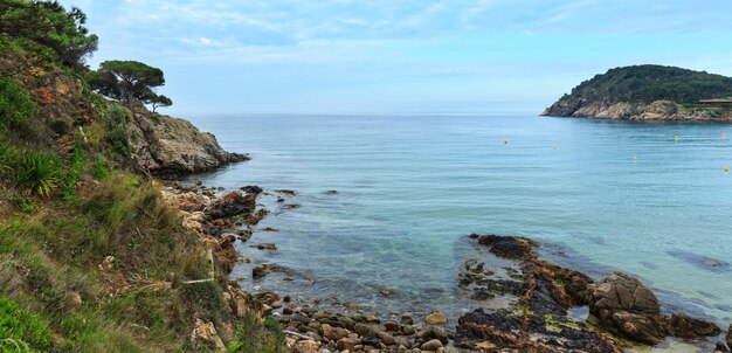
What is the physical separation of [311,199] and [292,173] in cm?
1442

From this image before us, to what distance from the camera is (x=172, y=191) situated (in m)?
34.1

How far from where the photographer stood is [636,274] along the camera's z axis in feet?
64.7

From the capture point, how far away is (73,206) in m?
8.96

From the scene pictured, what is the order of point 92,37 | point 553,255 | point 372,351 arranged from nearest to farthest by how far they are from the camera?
point 372,351, point 553,255, point 92,37

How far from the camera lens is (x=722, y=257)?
2205 cm

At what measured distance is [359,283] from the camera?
1789 cm

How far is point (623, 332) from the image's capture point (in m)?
14.1

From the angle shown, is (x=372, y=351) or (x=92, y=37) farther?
(x=92, y=37)

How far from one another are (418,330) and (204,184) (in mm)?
32303

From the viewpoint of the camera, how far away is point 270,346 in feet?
30.4

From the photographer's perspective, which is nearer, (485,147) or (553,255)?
(553,255)

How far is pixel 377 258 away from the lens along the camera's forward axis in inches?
830

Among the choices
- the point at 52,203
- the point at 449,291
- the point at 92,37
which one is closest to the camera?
the point at 52,203

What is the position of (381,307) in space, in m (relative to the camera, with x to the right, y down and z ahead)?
(0.54, 4.51, 15.56)

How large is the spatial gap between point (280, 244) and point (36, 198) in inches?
583

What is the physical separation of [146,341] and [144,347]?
41 cm

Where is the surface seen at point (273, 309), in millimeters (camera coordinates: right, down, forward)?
(-3078, 4394, 15023)

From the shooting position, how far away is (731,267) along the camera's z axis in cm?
2067

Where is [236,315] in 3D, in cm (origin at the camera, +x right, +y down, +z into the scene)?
(-289, 310, 1015)

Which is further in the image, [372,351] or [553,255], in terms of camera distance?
[553,255]

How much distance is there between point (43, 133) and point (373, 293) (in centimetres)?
1135

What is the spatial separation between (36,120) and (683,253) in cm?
2713
